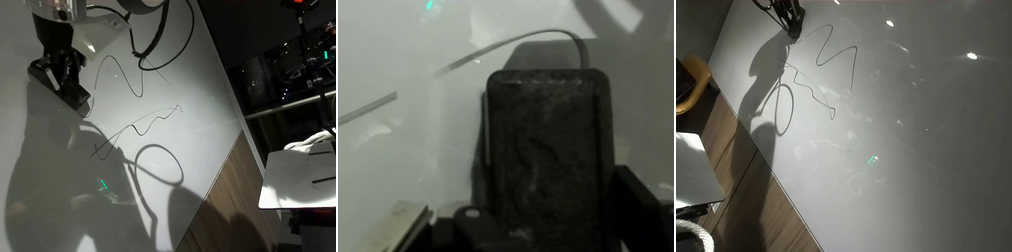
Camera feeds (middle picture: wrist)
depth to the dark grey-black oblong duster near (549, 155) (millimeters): 163
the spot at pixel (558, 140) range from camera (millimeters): 164
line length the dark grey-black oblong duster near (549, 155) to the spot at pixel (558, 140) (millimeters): 7
